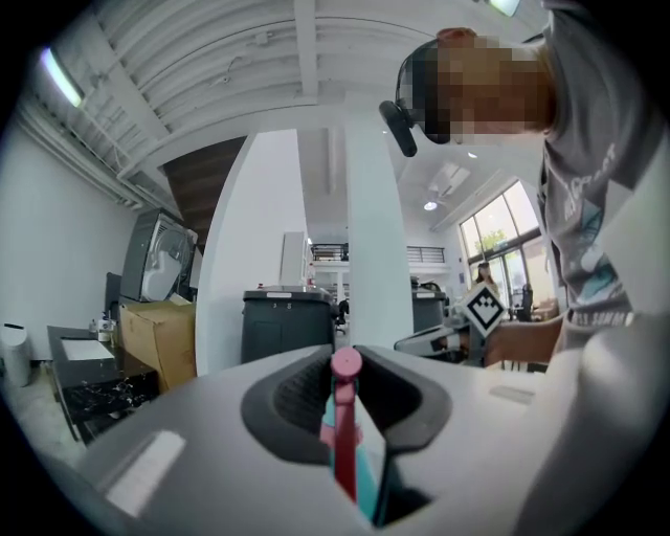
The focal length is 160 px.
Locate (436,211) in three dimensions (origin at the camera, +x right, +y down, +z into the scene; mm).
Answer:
(4502, -2528, 6342)

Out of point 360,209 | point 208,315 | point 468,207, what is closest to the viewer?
point 360,209

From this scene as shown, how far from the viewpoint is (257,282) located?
4.355ft

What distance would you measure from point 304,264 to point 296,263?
0.454 ft

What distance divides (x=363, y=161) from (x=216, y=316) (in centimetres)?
117.9

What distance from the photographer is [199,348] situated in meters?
0.665

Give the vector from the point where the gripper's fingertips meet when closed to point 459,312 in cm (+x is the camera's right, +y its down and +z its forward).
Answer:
(19.8, 2.4, 11.4)

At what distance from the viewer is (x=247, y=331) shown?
0.788m

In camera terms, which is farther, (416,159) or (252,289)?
(416,159)

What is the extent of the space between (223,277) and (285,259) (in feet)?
3.750

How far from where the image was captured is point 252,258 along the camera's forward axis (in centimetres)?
126.4

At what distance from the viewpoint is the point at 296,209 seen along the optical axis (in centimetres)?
280.2

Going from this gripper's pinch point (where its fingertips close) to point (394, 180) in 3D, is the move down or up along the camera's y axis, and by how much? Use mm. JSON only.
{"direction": "up", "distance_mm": 457}

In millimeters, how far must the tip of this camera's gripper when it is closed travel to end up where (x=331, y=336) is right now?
826

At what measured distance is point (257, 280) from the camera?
4.358 feet

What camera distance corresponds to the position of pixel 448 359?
0.215 m

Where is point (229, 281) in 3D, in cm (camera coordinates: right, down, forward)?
(-72.2, 9.4, 93.7)

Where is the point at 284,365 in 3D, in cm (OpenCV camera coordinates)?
(-2.8, 5.2, 7.2)

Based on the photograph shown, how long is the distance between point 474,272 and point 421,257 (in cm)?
236.4

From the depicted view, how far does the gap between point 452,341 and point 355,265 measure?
391 mm

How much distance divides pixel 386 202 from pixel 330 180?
6.211 metres

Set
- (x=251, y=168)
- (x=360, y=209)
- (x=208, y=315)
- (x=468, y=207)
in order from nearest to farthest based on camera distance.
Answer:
(x=360, y=209) → (x=208, y=315) → (x=251, y=168) → (x=468, y=207)

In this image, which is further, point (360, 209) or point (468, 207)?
point (468, 207)

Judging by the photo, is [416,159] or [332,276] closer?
[416,159]

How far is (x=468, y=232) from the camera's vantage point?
5.613m

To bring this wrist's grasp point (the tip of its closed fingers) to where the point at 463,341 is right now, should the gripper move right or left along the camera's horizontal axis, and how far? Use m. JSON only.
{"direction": "right", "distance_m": 0.196}

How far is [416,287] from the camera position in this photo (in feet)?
3.570
